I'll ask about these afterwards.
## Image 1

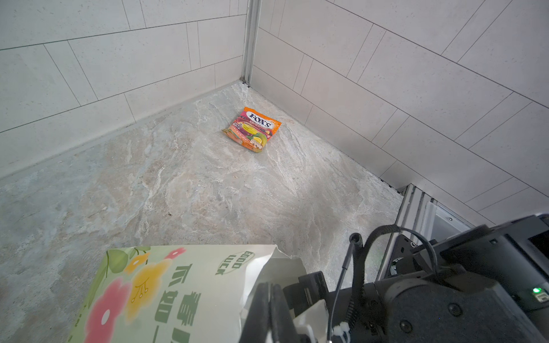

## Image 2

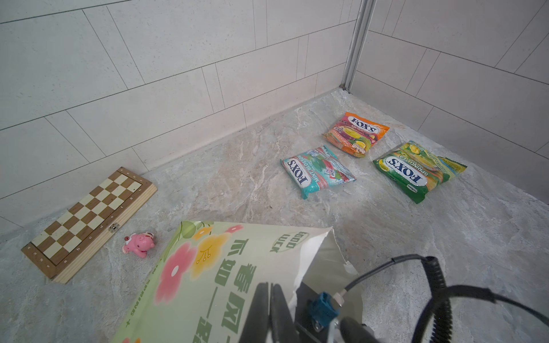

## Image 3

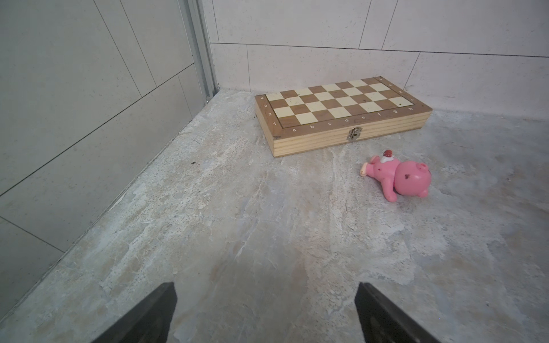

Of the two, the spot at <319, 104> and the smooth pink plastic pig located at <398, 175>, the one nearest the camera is the smooth pink plastic pig located at <398, 175>.
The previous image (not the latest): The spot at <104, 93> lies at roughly forty-one centimetres from the camera.
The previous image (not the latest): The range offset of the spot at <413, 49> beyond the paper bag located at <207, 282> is forty-one centimetres.
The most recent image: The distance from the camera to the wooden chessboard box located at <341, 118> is twenty-seven centimetres.
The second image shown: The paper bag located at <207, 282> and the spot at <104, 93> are forty-six centimetres apart.
